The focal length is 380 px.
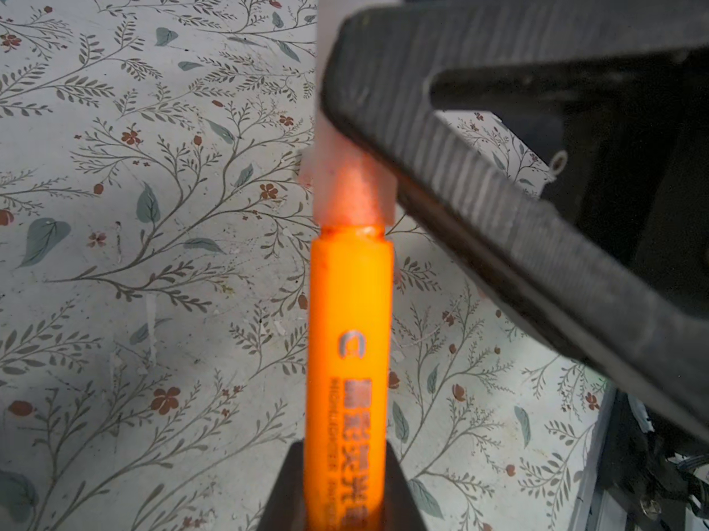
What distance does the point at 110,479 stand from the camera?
0.589ft

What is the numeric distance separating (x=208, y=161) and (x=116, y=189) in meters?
0.070

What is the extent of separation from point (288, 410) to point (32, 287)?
6.09 inches

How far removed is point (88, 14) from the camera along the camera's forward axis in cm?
31.1

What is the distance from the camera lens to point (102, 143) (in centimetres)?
26.0

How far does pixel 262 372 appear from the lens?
0.770 feet

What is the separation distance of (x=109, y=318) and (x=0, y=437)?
0.212ft

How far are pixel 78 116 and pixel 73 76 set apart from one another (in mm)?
39

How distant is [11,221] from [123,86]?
138 millimetres

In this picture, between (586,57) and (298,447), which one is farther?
(298,447)

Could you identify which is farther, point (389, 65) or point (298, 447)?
point (298, 447)

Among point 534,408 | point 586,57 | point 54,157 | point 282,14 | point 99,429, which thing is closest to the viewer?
point 586,57

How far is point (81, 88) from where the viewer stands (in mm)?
274

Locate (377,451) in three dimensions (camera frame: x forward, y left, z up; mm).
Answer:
(70, -4, -31)

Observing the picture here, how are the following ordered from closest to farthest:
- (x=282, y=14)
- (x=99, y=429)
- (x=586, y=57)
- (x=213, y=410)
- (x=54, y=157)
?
(x=586, y=57)
(x=99, y=429)
(x=213, y=410)
(x=54, y=157)
(x=282, y=14)

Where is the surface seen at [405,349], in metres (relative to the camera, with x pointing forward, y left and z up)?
(0.290, -0.037, -0.058)

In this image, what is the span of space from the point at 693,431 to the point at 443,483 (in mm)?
220

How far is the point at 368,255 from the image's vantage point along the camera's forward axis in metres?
0.068

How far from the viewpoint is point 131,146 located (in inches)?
10.58

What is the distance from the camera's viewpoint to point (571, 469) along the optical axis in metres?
0.304

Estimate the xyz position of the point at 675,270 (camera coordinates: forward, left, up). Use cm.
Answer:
(6.4, -5.2, 0.0)

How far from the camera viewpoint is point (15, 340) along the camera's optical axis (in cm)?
18.6

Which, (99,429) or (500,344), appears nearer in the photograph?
(99,429)
